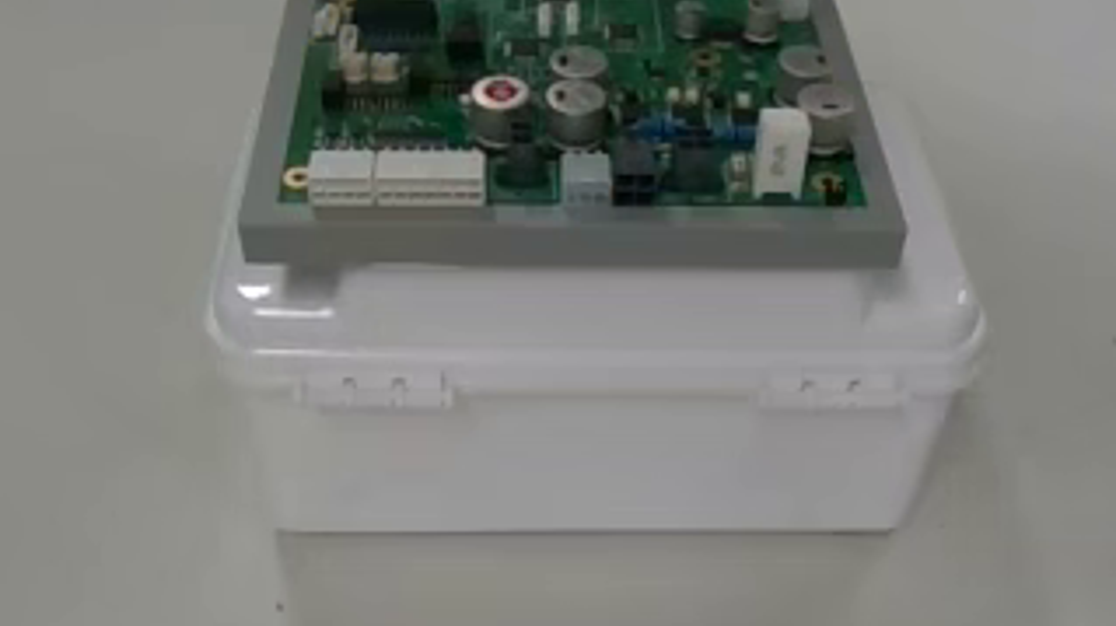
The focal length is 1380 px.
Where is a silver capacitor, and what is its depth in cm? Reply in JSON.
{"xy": [568, 110], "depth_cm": 41.8}
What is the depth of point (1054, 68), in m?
0.78
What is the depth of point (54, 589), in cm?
49.1
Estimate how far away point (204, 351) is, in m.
0.58
